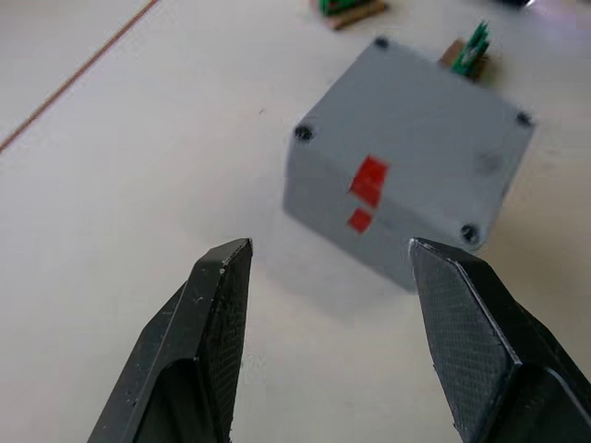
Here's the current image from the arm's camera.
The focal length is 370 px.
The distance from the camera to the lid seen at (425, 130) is 139 mm.
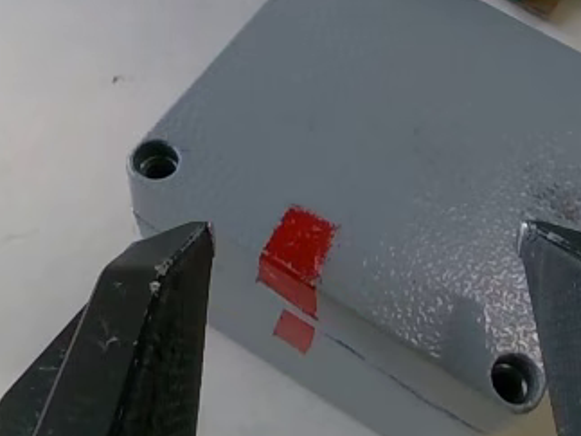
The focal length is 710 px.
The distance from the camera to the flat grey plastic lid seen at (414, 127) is 125 mm.
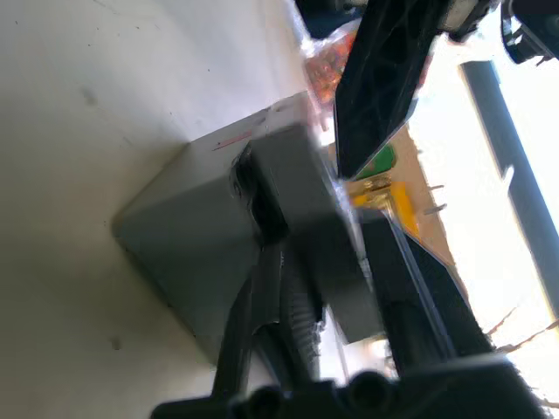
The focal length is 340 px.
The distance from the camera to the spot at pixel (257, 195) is 94 mm.
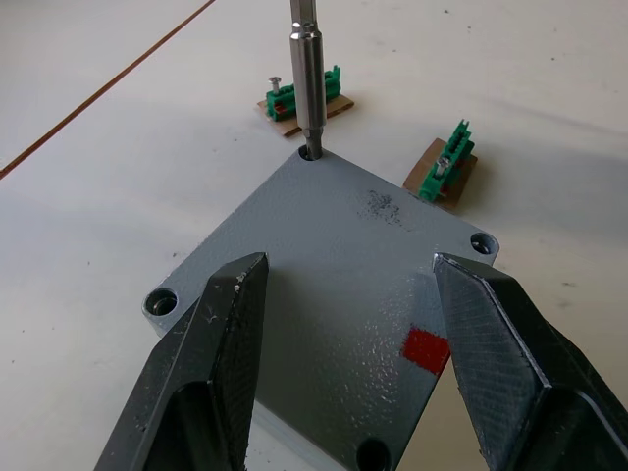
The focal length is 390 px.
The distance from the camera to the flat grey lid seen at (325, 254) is 106 mm.
